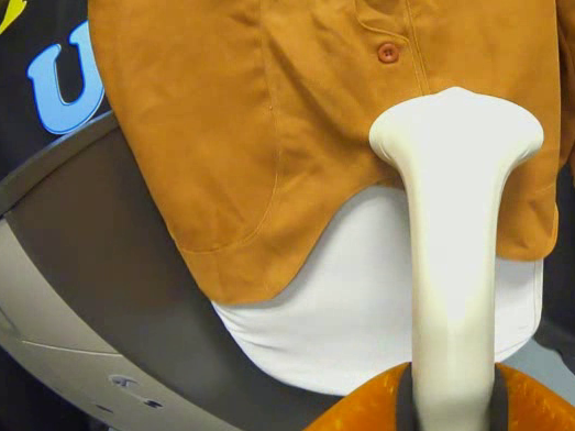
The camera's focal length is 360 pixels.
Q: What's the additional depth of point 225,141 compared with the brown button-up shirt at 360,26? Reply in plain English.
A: 5.1 centimetres.
